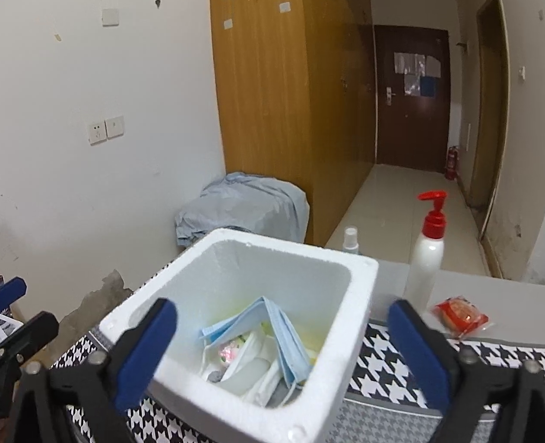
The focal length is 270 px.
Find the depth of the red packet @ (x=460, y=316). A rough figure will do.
The estimated depth of the red packet @ (x=460, y=316) from the camera is 29 cm.

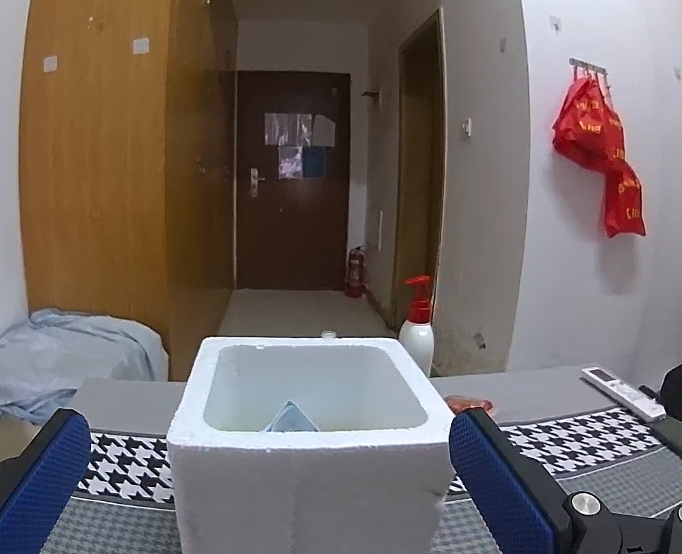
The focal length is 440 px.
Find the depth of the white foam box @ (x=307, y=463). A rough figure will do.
The estimated depth of the white foam box @ (x=307, y=463) from the camera is 23 cm.

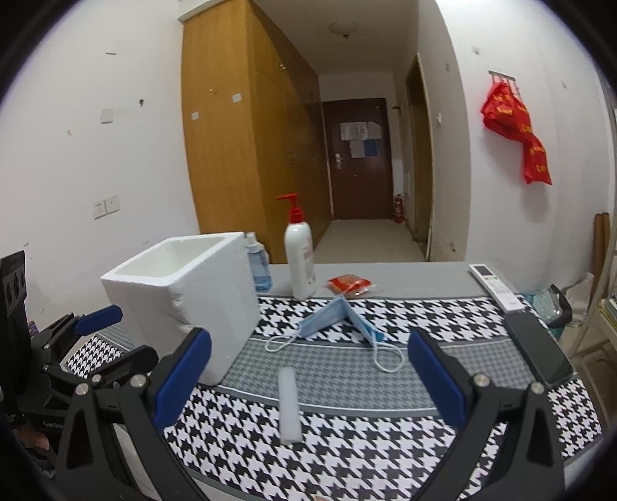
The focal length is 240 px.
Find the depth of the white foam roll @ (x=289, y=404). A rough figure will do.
The estimated depth of the white foam roll @ (x=289, y=404) from the camera is 23 cm.

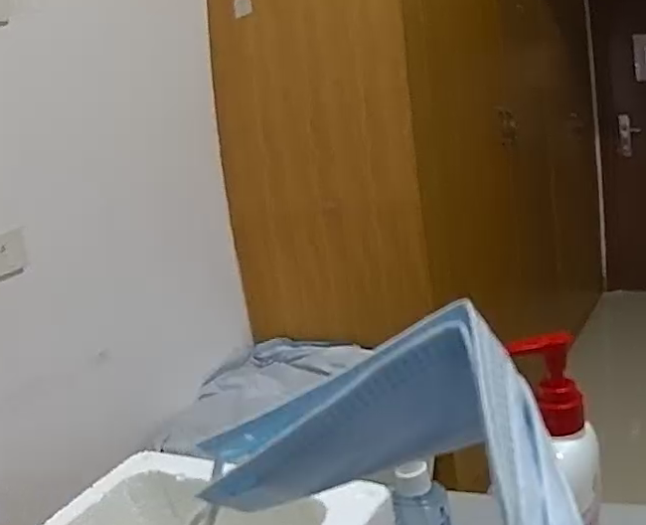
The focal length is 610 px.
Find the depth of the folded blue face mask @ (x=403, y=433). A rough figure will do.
The estimated depth of the folded blue face mask @ (x=403, y=433) from the camera is 15 cm.

